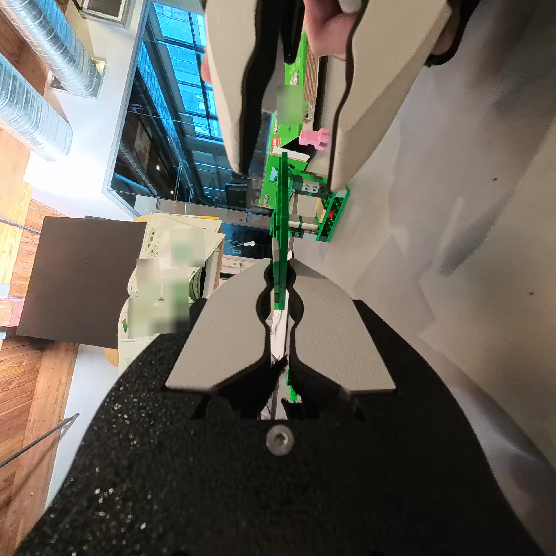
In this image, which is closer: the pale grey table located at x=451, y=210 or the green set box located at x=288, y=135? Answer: the pale grey table
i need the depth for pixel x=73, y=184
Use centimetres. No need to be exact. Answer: 247 centimetres
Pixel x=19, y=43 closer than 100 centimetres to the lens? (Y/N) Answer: N
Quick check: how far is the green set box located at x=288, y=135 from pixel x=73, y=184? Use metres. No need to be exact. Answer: 3.11 metres
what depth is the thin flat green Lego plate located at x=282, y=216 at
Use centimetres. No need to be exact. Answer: 10 centimetres
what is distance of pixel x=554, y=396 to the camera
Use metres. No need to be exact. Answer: 0.07 metres
